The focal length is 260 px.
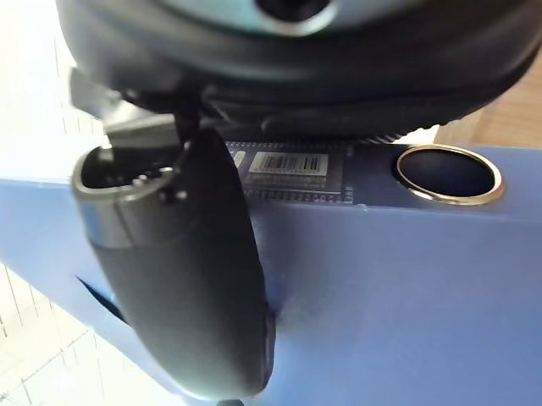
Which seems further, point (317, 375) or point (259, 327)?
point (317, 375)

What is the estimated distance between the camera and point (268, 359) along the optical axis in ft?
0.273

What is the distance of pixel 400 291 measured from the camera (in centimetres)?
7.8

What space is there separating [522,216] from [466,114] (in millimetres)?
29

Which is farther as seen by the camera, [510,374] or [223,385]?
[510,374]

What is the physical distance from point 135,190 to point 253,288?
0.038 meters

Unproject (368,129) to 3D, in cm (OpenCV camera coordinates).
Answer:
(2.2, -1.8, 6.2)

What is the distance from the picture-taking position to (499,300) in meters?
0.075

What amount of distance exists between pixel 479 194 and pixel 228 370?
85 millimetres

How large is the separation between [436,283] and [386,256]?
18mm

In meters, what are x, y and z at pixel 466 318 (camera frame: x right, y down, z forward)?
(0.060, 0.036, 0.081)

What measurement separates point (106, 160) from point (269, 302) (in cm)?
6.7

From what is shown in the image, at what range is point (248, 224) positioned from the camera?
0.215ft

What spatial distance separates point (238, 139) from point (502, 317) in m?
0.105

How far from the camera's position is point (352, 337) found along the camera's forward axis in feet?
0.317

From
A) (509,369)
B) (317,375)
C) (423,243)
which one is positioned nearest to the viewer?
(423,243)

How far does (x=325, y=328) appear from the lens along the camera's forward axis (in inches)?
3.76

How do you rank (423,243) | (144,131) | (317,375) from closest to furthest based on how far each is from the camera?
(144,131) < (423,243) < (317,375)

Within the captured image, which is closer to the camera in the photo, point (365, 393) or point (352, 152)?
point (352, 152)

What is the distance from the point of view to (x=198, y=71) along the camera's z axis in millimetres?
45

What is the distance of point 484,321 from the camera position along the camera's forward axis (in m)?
0.080

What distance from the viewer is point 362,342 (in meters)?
0.097

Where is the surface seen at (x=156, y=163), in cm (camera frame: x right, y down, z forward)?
(-2.4, -0.8, 5.1)
